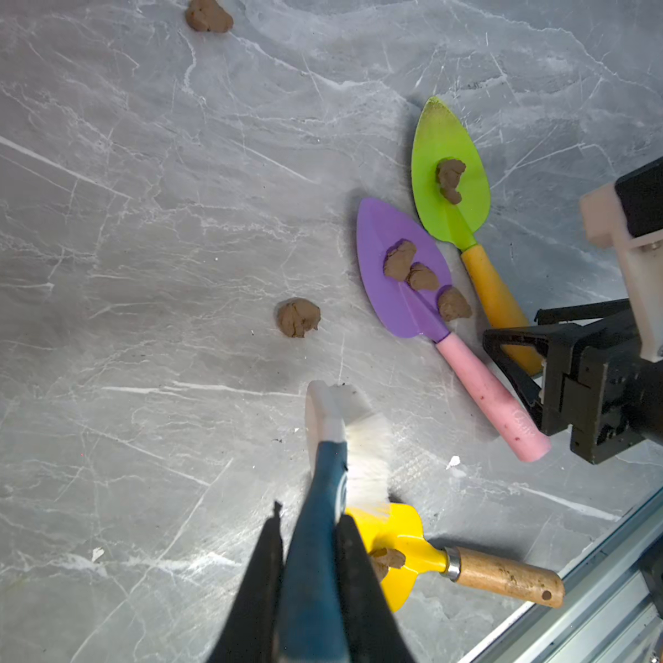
[request] How far is the yellow hand trowel @ column 442, row 139 from the end of the gripper fingers?
[reply] About 29.7 centimeters
